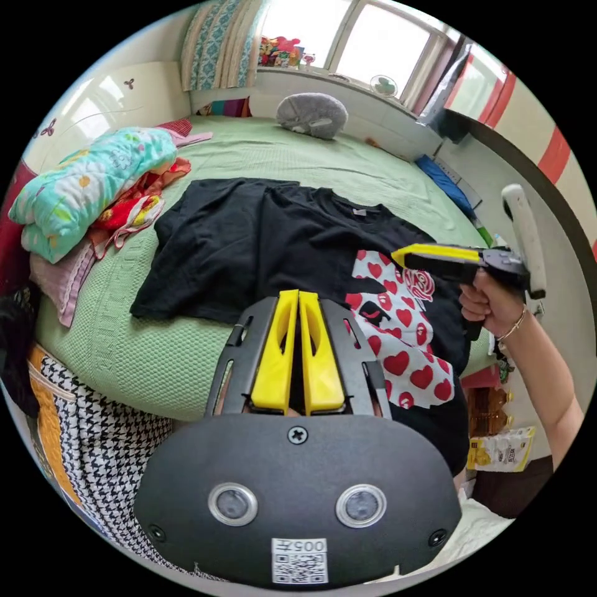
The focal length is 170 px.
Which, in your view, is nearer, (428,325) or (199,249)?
(199,249)

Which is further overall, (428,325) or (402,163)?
(402,163)

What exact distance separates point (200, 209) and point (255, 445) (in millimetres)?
391

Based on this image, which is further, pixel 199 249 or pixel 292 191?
pixel 292 191

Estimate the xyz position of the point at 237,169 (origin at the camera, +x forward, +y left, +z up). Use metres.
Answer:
(0.459, 0.215, 0.440)

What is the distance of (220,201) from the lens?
1.083 ft

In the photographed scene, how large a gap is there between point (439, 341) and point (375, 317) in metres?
0.18

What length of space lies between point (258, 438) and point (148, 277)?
12.55 inches

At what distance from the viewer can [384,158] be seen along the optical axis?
36.76 inches

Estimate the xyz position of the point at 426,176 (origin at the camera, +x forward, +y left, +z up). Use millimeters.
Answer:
(1045, -1076, 1081)

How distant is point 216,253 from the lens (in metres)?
0.27

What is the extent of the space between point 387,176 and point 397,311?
0.82 metres

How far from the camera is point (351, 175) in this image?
58.2 cm

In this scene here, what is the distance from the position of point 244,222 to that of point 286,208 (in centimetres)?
10.4

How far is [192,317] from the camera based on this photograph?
26.0 centimetres

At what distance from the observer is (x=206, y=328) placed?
0.26m

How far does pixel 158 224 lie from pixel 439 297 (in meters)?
0.69

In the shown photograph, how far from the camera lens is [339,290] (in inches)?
13.02

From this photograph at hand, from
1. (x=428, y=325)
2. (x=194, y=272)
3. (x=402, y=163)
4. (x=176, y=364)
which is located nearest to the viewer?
(x=176, y=364)

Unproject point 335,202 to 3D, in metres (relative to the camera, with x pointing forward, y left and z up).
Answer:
(0.436, -0.094, 0.277)

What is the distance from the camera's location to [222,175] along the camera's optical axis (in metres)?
0.43

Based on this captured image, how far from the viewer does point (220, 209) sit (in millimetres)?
329

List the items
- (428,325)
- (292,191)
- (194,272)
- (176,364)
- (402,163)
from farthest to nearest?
(402,163) → (292,191) → (428,325) → (194,272) → (176,364)
